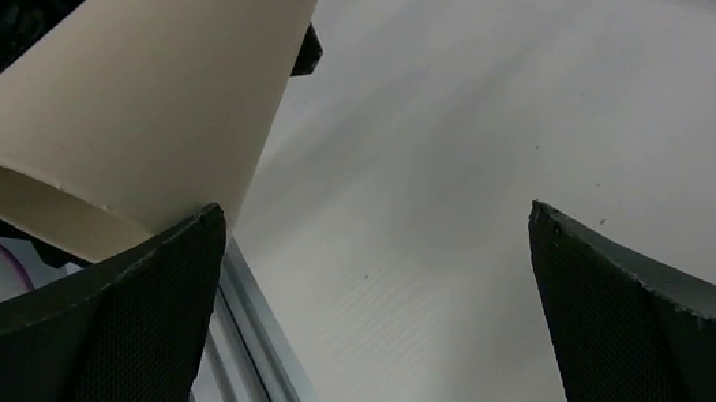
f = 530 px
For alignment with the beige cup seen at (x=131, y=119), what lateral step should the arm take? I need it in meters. 0.06 meters to the left.
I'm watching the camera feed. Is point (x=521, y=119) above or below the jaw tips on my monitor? Point (x=521, y=119) appears above the jaw tips in the photo.
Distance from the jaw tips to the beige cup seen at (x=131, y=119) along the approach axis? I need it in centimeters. 1 centimeter.
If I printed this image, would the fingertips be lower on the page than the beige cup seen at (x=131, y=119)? Yes.
